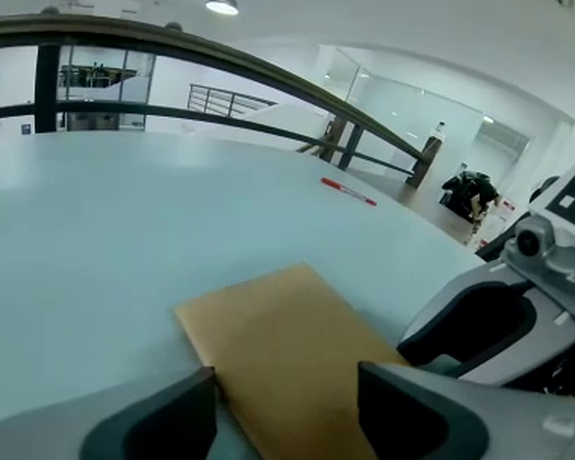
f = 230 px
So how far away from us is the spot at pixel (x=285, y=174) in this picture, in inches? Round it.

About 20 inches.

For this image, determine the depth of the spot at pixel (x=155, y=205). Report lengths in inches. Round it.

The camera is 9 inches from the spot at pixel (x=155, y=205).

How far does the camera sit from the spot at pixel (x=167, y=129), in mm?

Somewhere near 6514 millimetres.

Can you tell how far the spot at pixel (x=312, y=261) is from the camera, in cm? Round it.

Maybe 24 centimetres.

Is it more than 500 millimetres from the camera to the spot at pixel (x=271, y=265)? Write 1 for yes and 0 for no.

0

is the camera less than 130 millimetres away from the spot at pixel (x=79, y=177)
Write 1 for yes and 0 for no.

0

